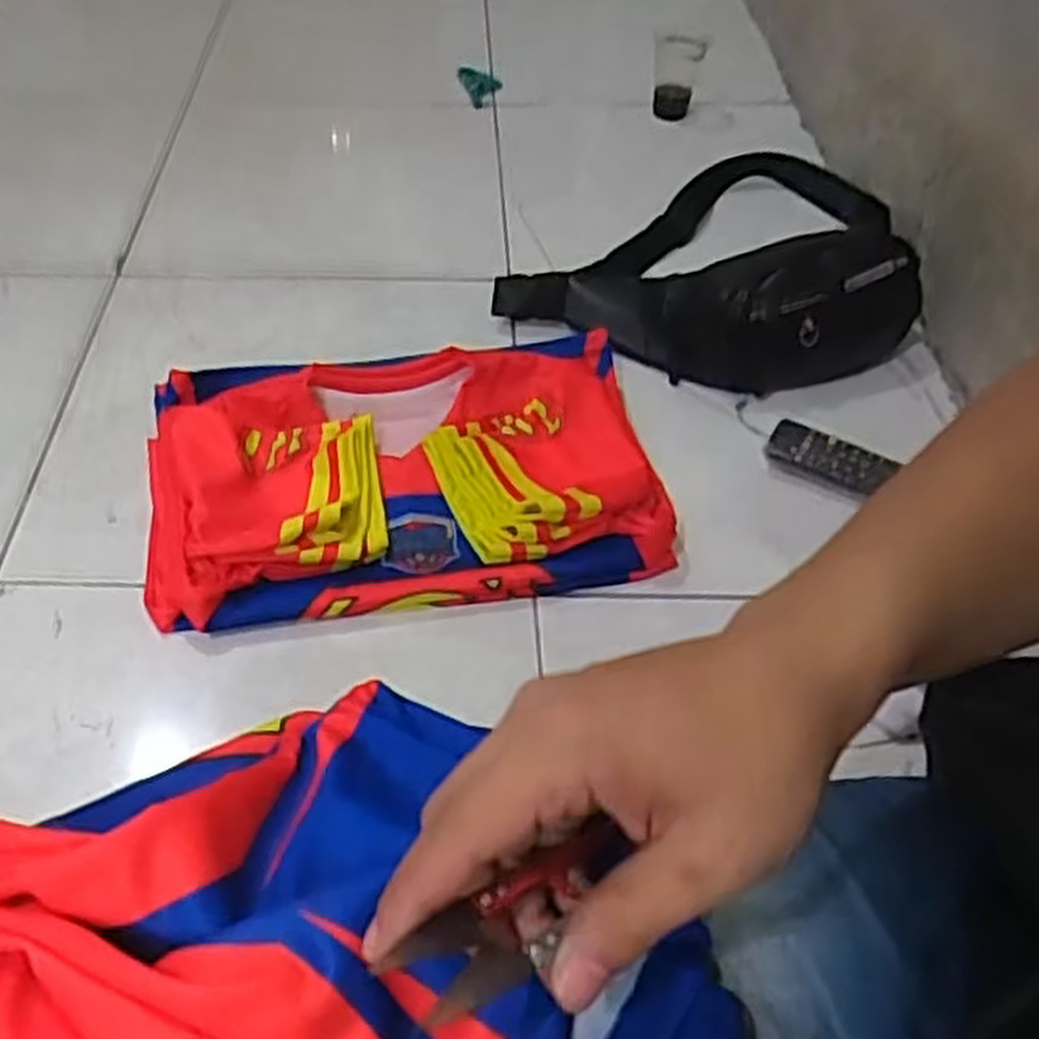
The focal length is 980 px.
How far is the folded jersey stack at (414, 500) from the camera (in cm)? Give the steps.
Opposite edges: (145, 557), (676, 510)
Actual size ≈ 42.6 cm
Size in the image = √((676 − 145)² + (557 − 510)²) = 533 px
Depth = focal length × actual size ÷ size in the image = 980 × 42.6 ÷ 533 = 78.3 cm
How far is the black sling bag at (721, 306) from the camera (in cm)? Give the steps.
Opposite edges: (493, 314), (919, 263)
Actual size ≈ 42.2 cm
Size in the image = √((919 − 493)² + (314 − 263)²) = 429 px
Depth = focal length × actual size ÷ size in the image = 980 × 42.2 ÷ 429 = 96.4 cm
